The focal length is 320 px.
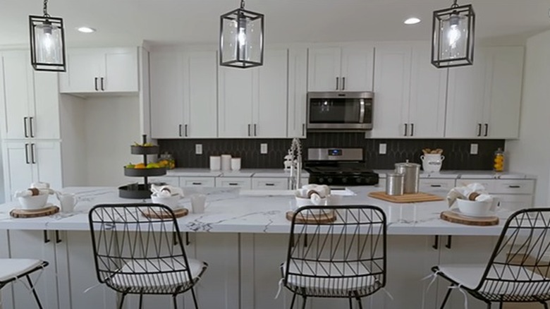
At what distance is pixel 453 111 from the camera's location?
3701 millimetres

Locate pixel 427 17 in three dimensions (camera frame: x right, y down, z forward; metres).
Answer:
(1.41, -1.26, 2.92)

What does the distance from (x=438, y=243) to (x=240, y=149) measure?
2780mm

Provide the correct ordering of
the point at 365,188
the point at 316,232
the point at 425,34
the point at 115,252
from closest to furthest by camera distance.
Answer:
1. the point at 316,232
2. the point at 115,252
3. the point at 365,188
4. the point at 425,34

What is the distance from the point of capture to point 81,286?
1929 millimetres

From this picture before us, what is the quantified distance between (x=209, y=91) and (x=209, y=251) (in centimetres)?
239

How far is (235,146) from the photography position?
164 inches

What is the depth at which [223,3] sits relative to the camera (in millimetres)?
2592

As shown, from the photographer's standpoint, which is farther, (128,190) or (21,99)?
(21,99)

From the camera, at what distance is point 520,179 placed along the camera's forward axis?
11.2 feet

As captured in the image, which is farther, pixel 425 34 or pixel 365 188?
pixel 425 34

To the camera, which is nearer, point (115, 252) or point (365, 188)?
point (115, 252)

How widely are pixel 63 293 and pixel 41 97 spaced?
2.68m

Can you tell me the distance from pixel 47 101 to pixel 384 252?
13.1ft

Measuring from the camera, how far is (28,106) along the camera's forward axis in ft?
12.0

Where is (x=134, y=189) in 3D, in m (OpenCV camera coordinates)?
(-0.98, 0.24, 2.19)

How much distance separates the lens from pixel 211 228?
5.08 feet

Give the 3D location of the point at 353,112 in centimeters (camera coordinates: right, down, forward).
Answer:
(92, -49, 370)

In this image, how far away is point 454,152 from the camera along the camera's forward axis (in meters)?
4.04

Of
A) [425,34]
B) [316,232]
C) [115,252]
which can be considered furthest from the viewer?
[425,34]

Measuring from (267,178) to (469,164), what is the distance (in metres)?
2.61

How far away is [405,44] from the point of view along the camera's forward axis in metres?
3.66

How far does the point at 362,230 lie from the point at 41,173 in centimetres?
386
